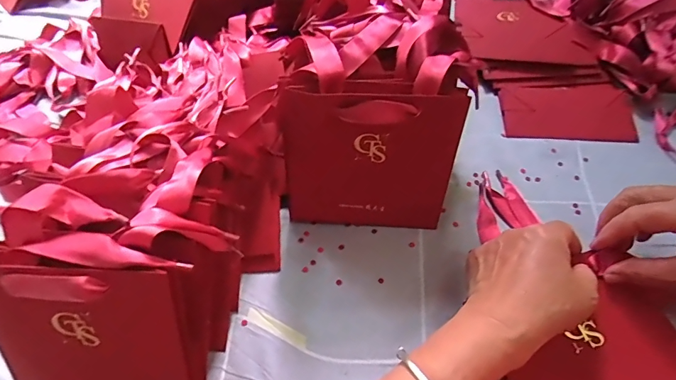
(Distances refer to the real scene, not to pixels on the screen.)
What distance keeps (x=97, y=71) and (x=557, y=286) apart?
570mm

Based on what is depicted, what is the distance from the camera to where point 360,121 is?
31.2cm

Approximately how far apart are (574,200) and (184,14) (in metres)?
0.468

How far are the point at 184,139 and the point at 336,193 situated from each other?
13.7 centimetres

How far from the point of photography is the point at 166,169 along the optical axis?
291 mm

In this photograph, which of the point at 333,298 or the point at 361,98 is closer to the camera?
the point at 361,98

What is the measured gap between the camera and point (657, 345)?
0.317 meters

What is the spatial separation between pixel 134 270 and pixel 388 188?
0.694 ft

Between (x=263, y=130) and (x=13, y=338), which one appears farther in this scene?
(x=263, y=130)

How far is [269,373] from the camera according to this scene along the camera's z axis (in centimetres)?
31.9

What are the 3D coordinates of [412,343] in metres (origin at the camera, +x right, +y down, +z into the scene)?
(0.060, 0.123, 0.326)

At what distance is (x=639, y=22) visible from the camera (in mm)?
486

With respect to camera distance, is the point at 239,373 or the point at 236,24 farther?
the point at 236,24

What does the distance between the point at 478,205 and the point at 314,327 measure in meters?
0.196

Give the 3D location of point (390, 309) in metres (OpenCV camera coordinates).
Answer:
(0.044, 0.101, 0.344)

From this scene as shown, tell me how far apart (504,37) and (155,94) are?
467 millimetres

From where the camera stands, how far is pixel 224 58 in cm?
43.2

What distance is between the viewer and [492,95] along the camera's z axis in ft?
1.624

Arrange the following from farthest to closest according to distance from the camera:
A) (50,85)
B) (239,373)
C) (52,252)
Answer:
(50,85)
(239,373)
(52,252)

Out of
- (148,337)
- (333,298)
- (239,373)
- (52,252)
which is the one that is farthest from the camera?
(333,298)

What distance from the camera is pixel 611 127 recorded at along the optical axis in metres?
0.489

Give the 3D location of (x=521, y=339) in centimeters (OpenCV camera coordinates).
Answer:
(11.3, 9.3, 25.2)

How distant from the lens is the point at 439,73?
0.306 m
